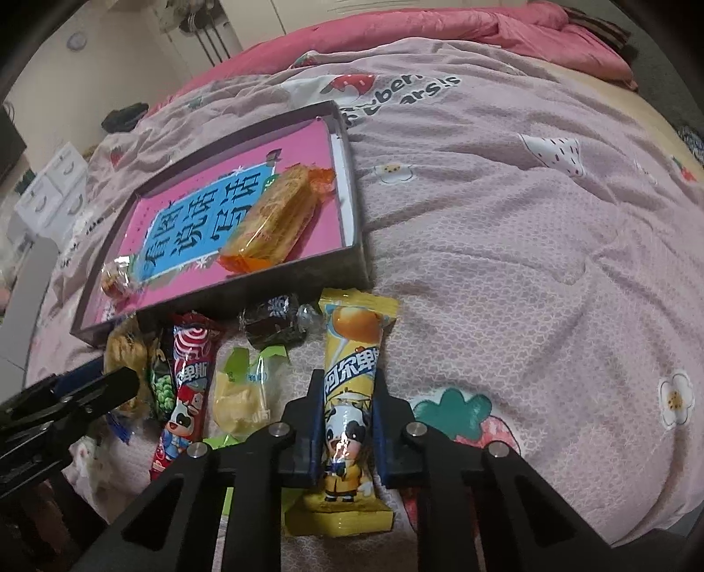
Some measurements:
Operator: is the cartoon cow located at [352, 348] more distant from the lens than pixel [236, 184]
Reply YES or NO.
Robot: NO.
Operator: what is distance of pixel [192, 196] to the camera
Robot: Roughly 24.7 cm.
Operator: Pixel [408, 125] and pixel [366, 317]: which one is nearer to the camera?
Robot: Pixel [366, 317].
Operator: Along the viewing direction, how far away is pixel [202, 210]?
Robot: Roughly 22.5 cm.
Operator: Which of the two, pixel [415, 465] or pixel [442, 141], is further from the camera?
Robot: Pixel [442, 141].
